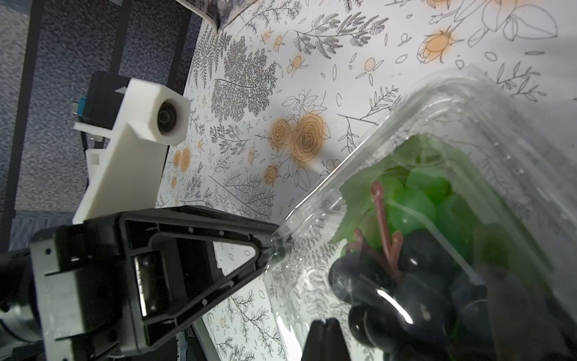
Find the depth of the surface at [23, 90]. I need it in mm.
439 millimetres
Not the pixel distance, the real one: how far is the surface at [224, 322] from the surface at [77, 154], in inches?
15.8 inches
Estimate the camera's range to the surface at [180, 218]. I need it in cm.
14.4 centimetres
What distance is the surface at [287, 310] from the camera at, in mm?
226 millimetres
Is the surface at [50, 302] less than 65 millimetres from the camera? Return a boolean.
False
